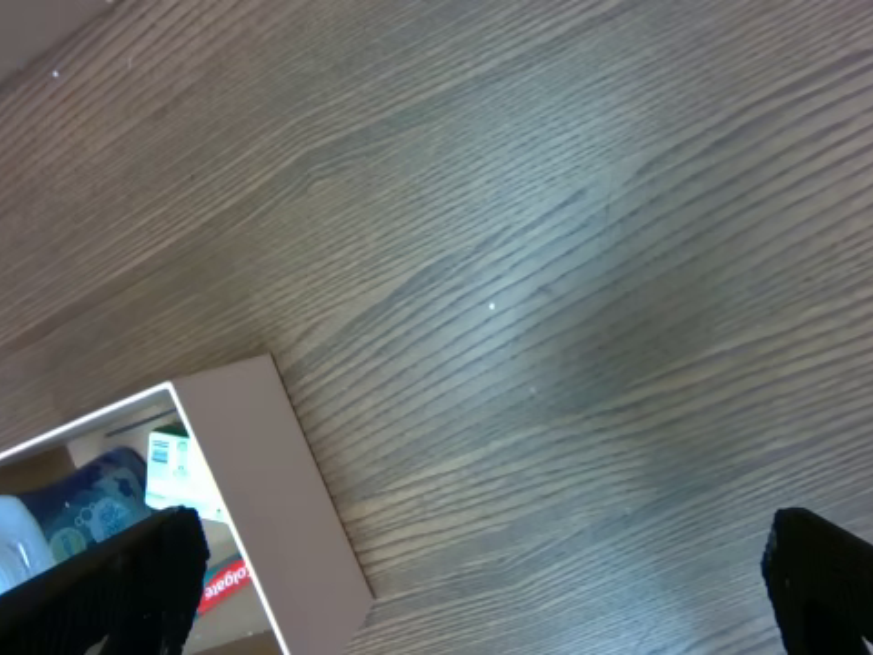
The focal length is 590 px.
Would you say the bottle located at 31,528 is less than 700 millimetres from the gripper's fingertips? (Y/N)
Y

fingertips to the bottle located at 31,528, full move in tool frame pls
left by 253 millimetres, then down by 171 millimetres, then forward by 179 millimetres

